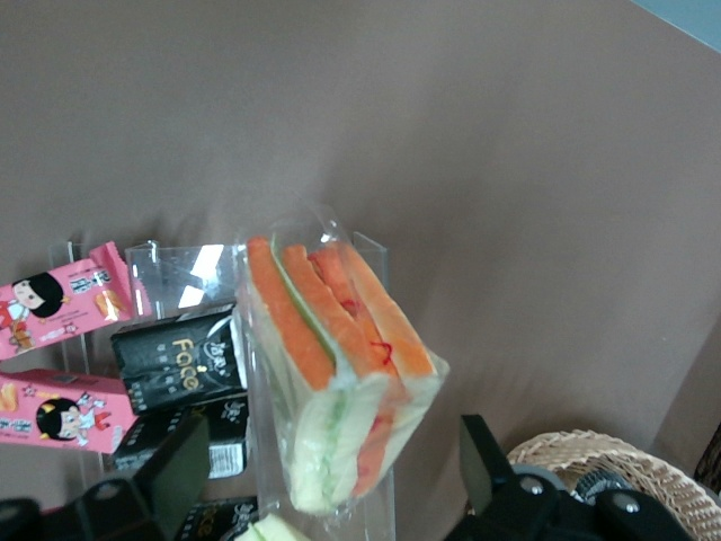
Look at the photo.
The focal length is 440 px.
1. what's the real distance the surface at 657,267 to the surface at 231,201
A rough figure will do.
Just about 40 cm.
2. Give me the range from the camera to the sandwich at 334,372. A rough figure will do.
It's 13 cm away.
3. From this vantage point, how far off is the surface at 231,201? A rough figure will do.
I'd say 36 cm.
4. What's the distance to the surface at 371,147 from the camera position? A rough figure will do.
The camera is 37 cm from the surface at 371,147.
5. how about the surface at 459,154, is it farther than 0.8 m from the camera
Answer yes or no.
No.
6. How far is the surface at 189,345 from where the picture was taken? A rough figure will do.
Close to 26 cm.
